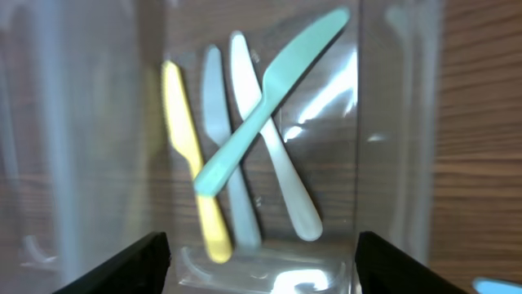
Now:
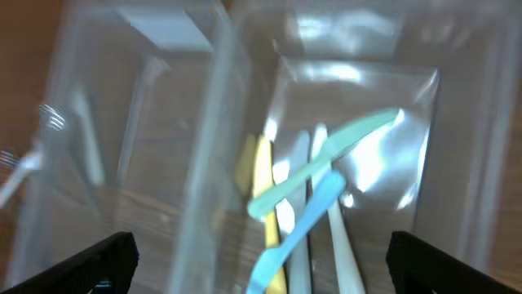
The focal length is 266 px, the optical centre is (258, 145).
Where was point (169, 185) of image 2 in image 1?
[71, 155]
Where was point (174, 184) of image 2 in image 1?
[77, 151]
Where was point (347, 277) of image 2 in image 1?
[297, 207]
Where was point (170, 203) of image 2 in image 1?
[80, 176]
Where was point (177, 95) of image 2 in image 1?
[46, 37]
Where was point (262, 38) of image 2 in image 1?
out of view
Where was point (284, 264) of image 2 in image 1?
[224, 211]
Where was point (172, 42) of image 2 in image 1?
out of view
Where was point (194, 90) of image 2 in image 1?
[66, 24]
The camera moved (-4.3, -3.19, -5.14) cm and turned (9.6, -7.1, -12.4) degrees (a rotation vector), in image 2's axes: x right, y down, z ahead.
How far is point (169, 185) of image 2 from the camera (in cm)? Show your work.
In image 1: (71, 155)
Lens distortion: small
Corrected for the turn = (71, 155) rotated by (-9.6, 7.1, 12.4) degrees = (113, 163)
Shift in x = 113 - 169 = -56 px
Pixels from centre = 113 - 258 = -145 px
Depth = (focal length * move right - pixels from centre * move ahead) / shift = (266 * (-4.3) - (-145) * (-5.14)) / (-56) = (-1143.8 - 745.3) / (-56) = -1889.1 / (-56) = 33.7 cm
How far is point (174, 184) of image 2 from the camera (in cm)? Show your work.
In image 1: (77, 151)
Lens distortion: small
Corrected for the turn = (77, 151) rotated by (-9.6, 7.1, 12.4) degrees = (119, 160)
Shift in x = 119 - 174 = -55 px
Pixels from centre = 119 - 258 = -139 px
Depth = (focal length * move right - pixels from centre * move ahead) / shift = (266 * (-4.3) - (-139) * (-5.14)) / (-55) = (-1143.8 - 714.46) / (-55) = -1858.26 / (-55) = 33.8 cm
